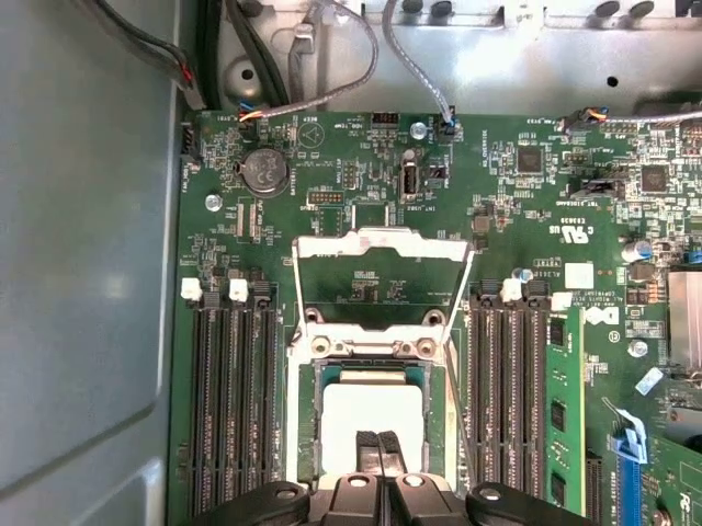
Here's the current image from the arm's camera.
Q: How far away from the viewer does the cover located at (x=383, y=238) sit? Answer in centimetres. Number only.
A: 14.2
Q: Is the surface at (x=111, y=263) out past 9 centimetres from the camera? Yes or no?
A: yes
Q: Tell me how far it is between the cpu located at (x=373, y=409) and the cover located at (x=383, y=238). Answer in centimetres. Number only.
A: 8.3
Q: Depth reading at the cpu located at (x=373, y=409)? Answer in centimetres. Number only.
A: 18.6
